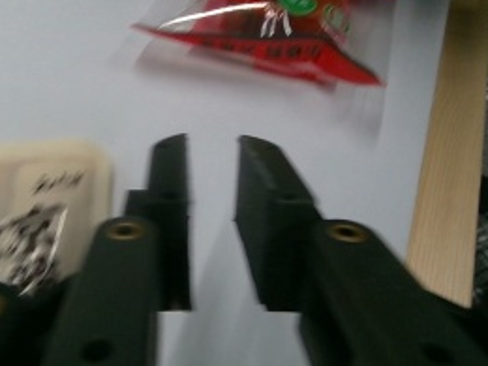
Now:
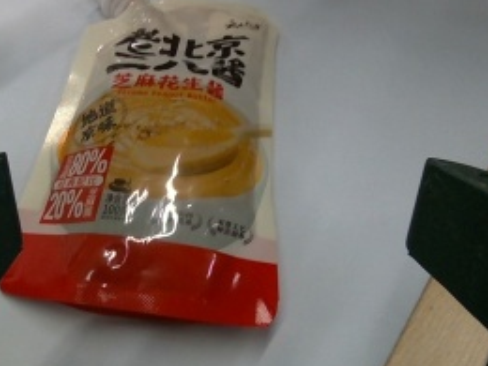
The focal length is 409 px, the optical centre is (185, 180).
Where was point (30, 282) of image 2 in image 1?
out of view
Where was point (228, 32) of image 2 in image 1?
[36, 201]
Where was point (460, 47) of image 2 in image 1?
[337, 136]
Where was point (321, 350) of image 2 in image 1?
out of view
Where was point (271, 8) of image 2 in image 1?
[103, 130]
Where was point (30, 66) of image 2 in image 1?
out of view
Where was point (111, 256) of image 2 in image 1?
out of view
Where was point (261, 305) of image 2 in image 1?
out of view
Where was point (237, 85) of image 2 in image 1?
hidden
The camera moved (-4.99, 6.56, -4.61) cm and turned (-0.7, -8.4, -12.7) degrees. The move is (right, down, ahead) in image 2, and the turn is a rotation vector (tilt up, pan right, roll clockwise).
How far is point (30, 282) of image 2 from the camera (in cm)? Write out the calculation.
In image 1: out of view, so can't triangulate
Depth by eye ~ 13.1 cm
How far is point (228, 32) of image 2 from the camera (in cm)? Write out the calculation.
In image 1: (36, 201)
Lens distortion: small
Corrected for the turn = (36, 201) rotated by (0.7, 8.4, 12.7) degrees = (100, 170)
Parallax in y = 170 - 32 = 138 px
Pixels from centre = 170 - 180 = -10 px
Depth = (focal length * move down - pixels from centre * move ahead) / parallax = (409 * 6.56 - (-10) * (-4.61)) / 138 = (2683.04 - 46.1) / 138 = 2636.94 / 138 = 19.1 cm
